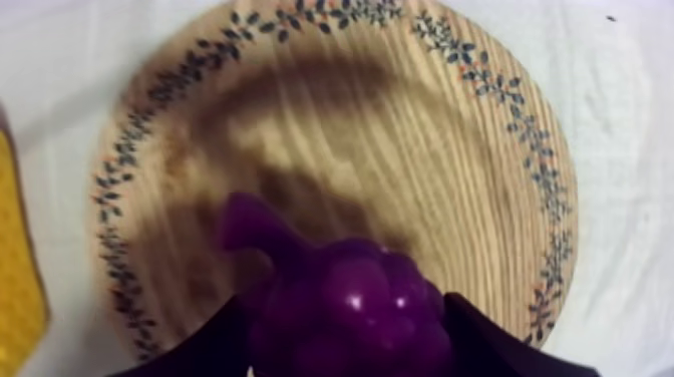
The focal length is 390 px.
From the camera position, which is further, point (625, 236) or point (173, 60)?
point (625, 236)

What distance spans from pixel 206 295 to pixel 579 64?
30.1 centimetres

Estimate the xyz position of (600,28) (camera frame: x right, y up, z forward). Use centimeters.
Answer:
(19.4, 12.0, 21.7)

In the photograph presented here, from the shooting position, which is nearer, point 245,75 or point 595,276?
point 245,75

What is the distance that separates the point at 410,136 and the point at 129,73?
183 millimetres

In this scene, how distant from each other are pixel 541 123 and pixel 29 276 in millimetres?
384

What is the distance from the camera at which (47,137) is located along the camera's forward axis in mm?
221

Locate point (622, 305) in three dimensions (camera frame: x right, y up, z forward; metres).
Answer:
(0.242, -0.096, 0.253)

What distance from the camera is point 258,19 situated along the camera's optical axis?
0.21 metres

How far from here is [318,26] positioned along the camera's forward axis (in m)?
0.21

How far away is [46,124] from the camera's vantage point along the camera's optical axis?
21.9 cm

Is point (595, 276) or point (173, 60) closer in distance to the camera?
point (173, 60)

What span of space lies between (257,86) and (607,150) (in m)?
0.25

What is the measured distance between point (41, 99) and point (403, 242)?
275mm

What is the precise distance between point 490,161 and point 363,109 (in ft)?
0.28

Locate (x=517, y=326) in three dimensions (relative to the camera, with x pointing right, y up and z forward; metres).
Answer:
(0.129, -0.096, 0.244)

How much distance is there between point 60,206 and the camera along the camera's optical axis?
0.755 ft

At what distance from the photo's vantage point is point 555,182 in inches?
9.02

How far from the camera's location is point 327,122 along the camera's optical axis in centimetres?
22.6

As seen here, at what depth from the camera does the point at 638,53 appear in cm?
22.0

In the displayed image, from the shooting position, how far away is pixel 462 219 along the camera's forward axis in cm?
23.7
